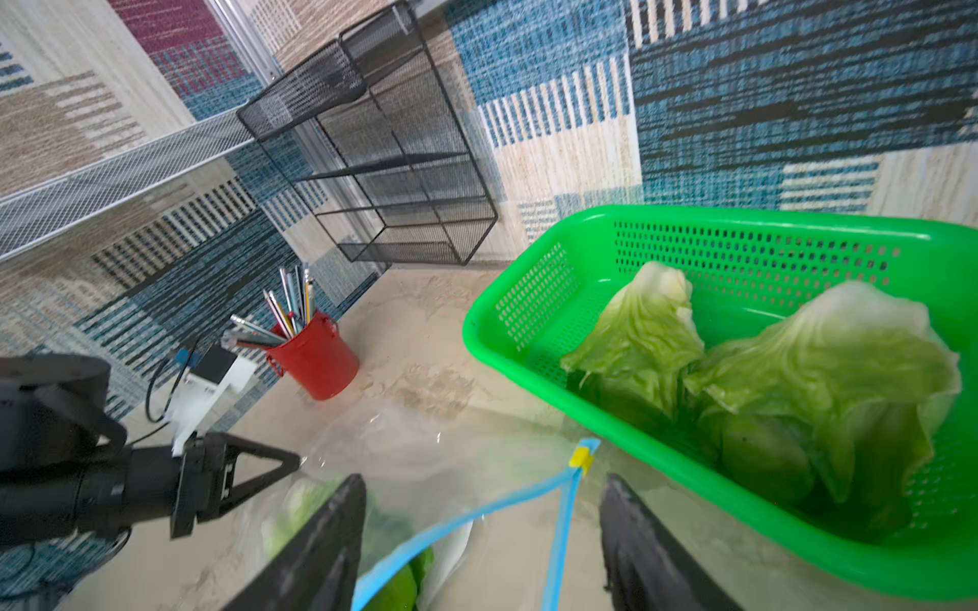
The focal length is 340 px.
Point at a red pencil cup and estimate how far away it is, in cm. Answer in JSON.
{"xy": [317, 357], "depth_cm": 52.2}
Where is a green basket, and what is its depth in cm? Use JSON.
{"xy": [759, 259], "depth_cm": 34.5}
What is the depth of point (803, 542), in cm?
16.7
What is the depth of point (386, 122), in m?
0.61
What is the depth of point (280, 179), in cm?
71.2
